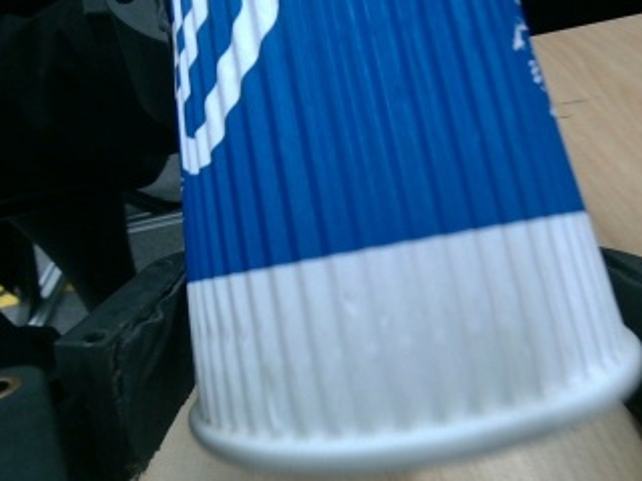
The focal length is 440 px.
### Range to the spot at (273, 165) in m? Roughly is fine. Format: JSON
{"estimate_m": 0.05}

### How far is it from the spot at (426, 375) over to the spot at (95, 201) in m? Roughly is fine. Format: JSON
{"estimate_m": 0.40}

### camera to the spot at (3, 53) distance pls
(Unit: m) Roughly is fine. Format: JSON
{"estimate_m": 0.31}

### Who's farther from the camera here, the spot at (614, 137) or the spot at (620, 197)? Format: JSON
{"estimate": "spot at (614, 137)"}

### what depth is the spot at (95, 201) at
(Unit: m) Roughly is fine. Format: JSON
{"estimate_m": 0.40}

### quick q: the spot at (13, 139) farther from cam than the spot at (426, 375)? Format: JSON
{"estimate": true}

